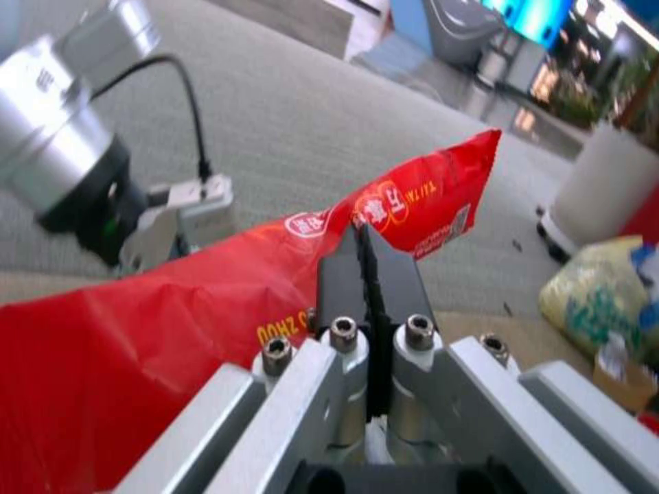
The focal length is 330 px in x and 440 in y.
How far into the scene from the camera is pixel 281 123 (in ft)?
4.420

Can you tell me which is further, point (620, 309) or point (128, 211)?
point (620, 309)

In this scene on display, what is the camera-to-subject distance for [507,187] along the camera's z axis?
6.325ft

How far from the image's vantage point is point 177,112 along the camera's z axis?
1.066 m

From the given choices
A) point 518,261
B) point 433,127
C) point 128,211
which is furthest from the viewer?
point 433,127

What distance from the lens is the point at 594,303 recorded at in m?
1.054

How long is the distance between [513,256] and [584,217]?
0.472m

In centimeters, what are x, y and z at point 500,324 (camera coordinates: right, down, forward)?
(51.7, 17.4, 99.7)

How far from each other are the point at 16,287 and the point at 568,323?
1456 millimetres

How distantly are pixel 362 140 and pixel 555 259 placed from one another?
96.8 centimetres

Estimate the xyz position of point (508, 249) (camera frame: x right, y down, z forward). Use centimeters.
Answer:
(74.5, 0.7, 137.7)

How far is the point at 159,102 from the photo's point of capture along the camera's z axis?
42.81 inches

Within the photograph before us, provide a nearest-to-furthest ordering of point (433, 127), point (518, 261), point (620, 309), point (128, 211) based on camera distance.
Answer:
point (128, 211), point (620, 309), point (518, 261), point (433, 127)

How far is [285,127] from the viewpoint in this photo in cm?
133.1

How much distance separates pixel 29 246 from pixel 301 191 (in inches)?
26.51

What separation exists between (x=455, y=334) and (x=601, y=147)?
114.1cm

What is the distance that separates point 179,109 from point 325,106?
30.03 inches

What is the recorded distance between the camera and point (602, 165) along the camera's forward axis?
1.441 meters

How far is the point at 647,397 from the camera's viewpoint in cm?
89.7

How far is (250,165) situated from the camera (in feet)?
3.500

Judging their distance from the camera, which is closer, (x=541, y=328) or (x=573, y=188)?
(x=541, y=328)

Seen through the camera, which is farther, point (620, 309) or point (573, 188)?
point (573, 188)

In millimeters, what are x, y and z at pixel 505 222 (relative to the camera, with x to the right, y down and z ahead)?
(835, -87, 1567)
